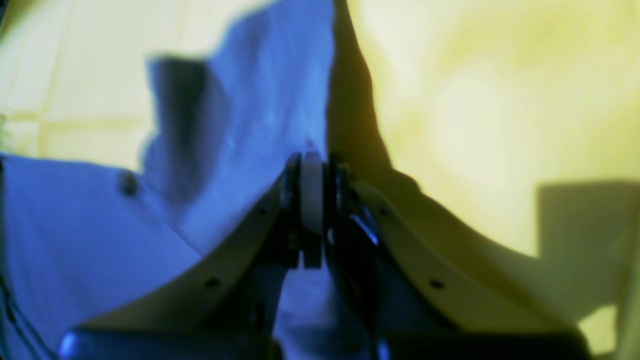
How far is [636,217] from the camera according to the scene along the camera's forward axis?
0.269ft

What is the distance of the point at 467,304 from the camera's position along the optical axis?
5.1 cm

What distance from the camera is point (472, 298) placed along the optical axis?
0.172 ft

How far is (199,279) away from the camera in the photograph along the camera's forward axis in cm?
5.7

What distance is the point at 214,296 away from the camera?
52 mm

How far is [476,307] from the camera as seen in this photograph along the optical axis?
0.050 m

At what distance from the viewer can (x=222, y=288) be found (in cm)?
5.5

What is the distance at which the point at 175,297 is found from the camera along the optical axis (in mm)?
52
